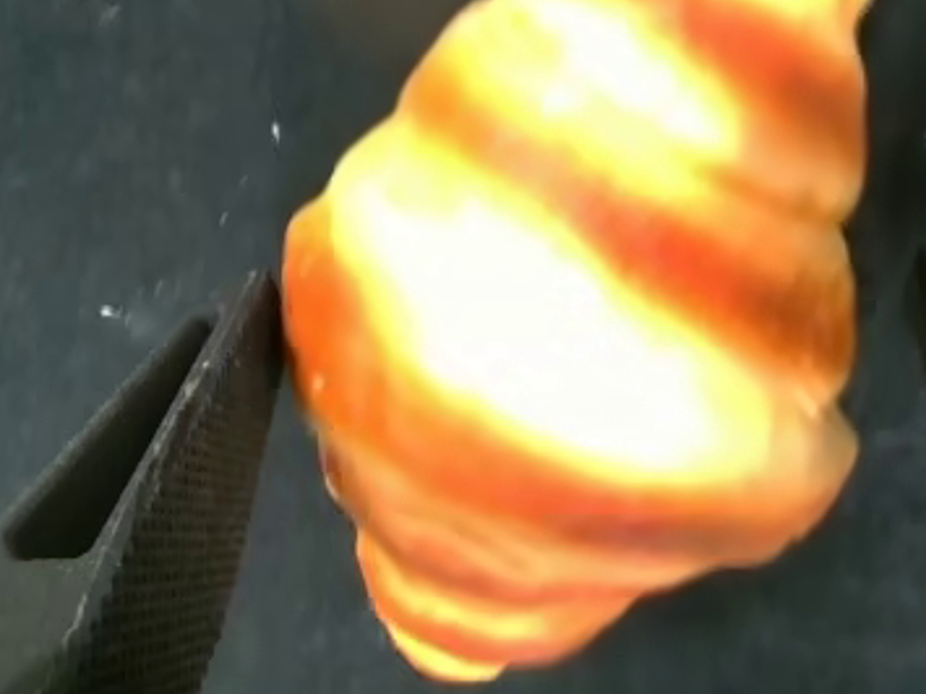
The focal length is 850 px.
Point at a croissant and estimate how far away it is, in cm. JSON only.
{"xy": [569, 285], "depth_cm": 8.6}
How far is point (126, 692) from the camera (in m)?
0.07
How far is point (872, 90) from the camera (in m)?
0.13
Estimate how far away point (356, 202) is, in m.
0.10
